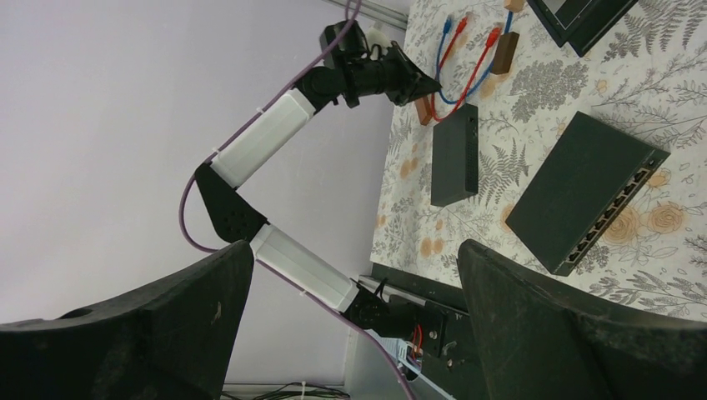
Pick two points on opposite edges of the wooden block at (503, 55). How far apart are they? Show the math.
True size ≈ 6.4 cm
Edges: (498, 74), (510, 32)
Apparent size = √((510 − 498)² + (74 − 32)²) = 44 px
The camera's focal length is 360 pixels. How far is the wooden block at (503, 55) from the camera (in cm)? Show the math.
Distance from the camera = focal length × true size / apparent size = 360 × 6.4 / 44 = 52.4 cm
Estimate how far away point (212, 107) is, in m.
0.854
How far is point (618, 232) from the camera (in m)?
0.360
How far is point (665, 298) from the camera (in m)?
0.312
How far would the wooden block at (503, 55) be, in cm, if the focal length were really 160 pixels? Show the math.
Distance from the camera = focal length × true size / apparent size = 160 × 6.4 / 44 = 23.3 cm
